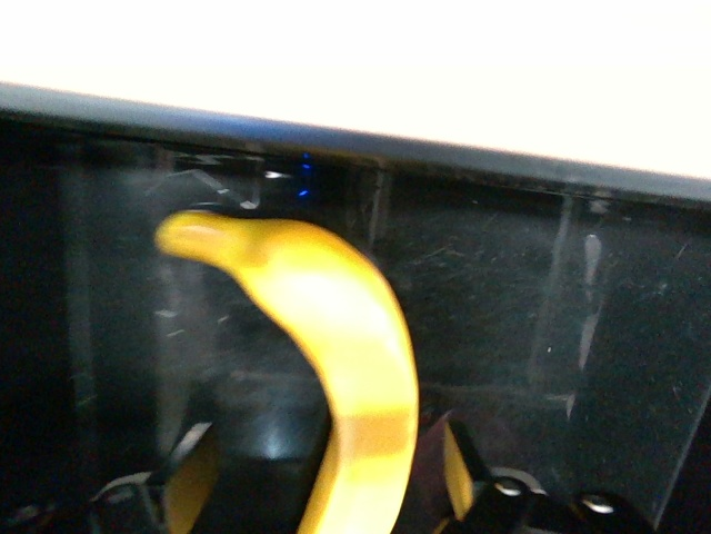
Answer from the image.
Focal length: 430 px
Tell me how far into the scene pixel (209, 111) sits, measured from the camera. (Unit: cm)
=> About 14.9 cm
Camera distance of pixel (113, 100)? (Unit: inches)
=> About 5.7 in
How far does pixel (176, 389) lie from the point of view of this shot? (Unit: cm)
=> About 18.7 cm
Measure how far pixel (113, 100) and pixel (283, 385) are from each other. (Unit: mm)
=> About 128 mm
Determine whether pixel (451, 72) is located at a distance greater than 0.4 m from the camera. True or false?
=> False
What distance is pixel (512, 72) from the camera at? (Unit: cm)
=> About 15.6 cm
